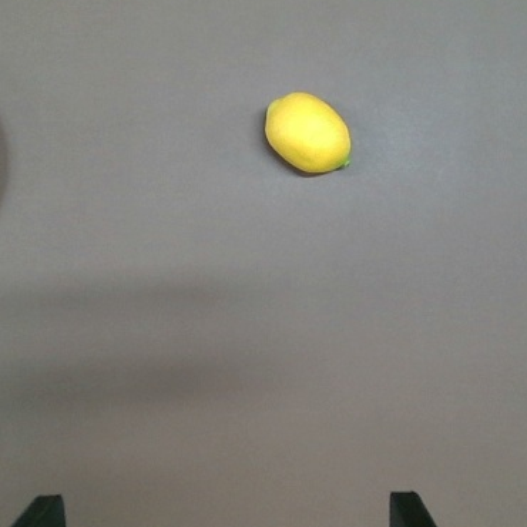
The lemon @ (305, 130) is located 16.1 in from the end effector's fingertips.
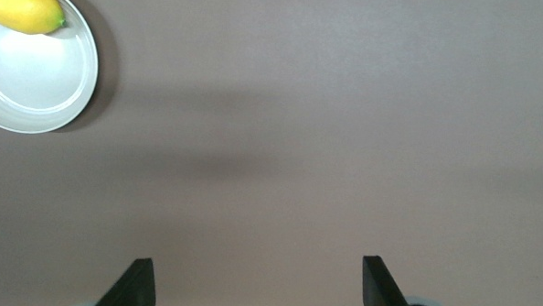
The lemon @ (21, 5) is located 16.8 in from the end effector's fingertips.
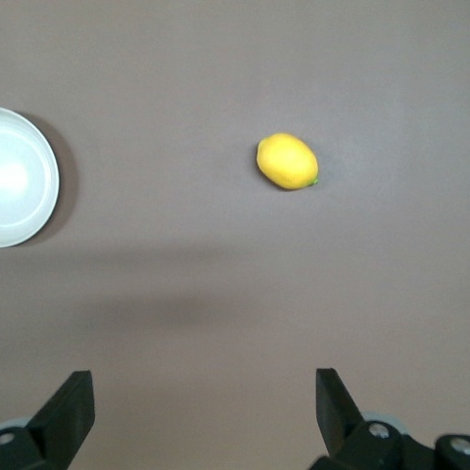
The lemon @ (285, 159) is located 14.7 in from the end effector's fingertips.
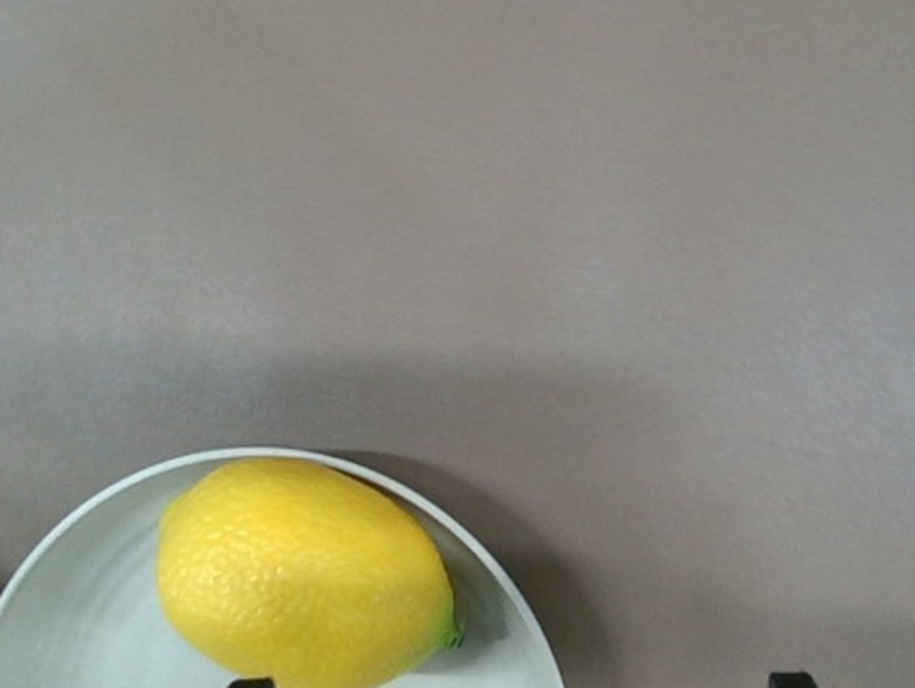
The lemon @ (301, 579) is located 3.4 in from the end effector's fingertips.
